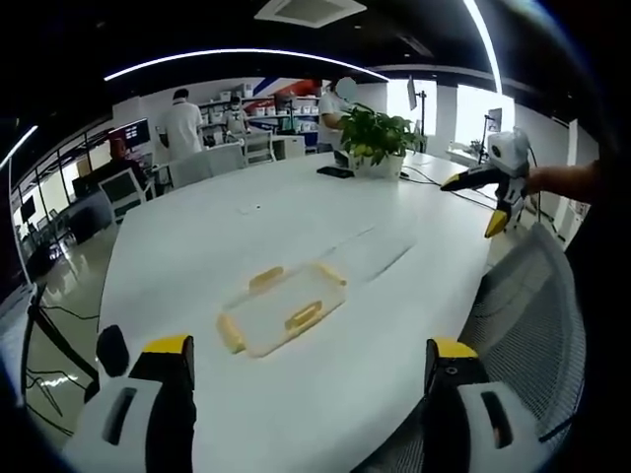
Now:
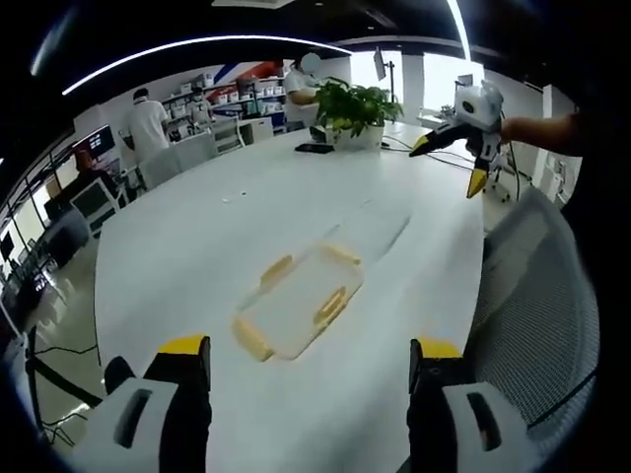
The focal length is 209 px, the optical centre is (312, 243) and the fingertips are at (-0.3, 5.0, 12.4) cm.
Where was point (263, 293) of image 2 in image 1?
[251, 296]
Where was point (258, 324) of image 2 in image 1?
[239, 321]
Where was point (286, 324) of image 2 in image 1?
[263, 326]
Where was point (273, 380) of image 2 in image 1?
[239, 372]
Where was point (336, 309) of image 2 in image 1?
[311, 320]
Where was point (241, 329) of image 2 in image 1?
[223, 323]
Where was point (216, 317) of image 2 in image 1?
[204, 311]
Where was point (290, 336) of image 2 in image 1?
[263, 337]
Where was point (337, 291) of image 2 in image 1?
[312, 304]
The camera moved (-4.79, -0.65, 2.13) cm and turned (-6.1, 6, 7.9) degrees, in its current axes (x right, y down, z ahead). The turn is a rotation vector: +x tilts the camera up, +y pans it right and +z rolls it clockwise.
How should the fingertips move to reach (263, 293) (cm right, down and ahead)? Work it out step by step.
Same point in image 1: (251, 296)
Lens distortion: small
Without the rotation = (251, 296) rotated by (6.1, -6, -7.9) degrees = (235, 284)
Shift in x = 235 - 263 = -28 px
Pixels from centre = 235 - 312 = -77 px
Depth = (focal length · move right - pixels from centre · move ahead) / shift = (209 · (-4.79) - (-77) · 2.13) / (-28) = (-1001.11 - (-164.01)) / (-28) = -837.1 / (-28) = 29.9 cm
Right of the camera ≈ -7.2 cm
Down from the camera ≈ 7.3 cm
Offset = (right, down, depth) - fingertips = (-7.2, 7.3, 29.9) - (-0.3, 5.0, 12.4) = (-6.9, 2.3, 17.5) cm
Would the fingertips close on that exact spot? no
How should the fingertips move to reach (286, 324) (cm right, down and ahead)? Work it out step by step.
Same point in image 1: (263, 326)
Lens distortion: small
Without the rotation = (263, 326) rotated by (6.1, -6, -7.9) degrees = (252, 310)
Shift in x = 252 - 286 = -34 px
Pixels from centre = 252 - 312 = -60 px
Depth = (focal length · move right - pixels from centre · move ahead) / shift = (209 · (-4.79) - (-60) · 2.13) / (-34) = (-1001.11 - (-127.8)) / (-34) = -873.31 / (-34) = 25.7 cm
Right of the camera ≈ -3.4 cm
Down from the camera ≈ 10.5 cm
Offset = (right, down, depth) - fingertips = (-3.4, 10.5, 25.7) - (-0.3, 5.0, 12.4) = (-3.1, 5.5, 13.3) cm
Would the fingertips close on that exact spot? no
